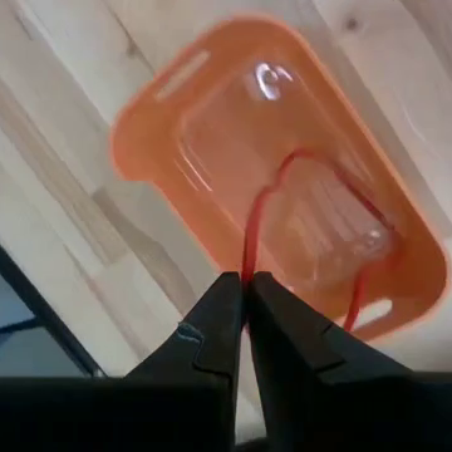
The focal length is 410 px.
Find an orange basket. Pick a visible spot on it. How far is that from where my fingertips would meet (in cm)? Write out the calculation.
Where the fingertips would meet: pixel (250, 294), depth ≈ 10.9 cm
Orange basket: pixel (245, 102), depth ≈ 22.7 cm
Ahead = object depth − fingertip depth = 22.7 − 10.9 = 11.8 cm
Right of the fingertips ≈ 0.9 cm
Down from the fingertips ≈ -8.7 cm
Total distance = √(ahead² + right² + down²) = √(11.8² + 0.9² + (-8.7)²) = 14.7 cm
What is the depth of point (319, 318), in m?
0.078
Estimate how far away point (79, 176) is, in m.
0.280
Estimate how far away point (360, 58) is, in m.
0.203
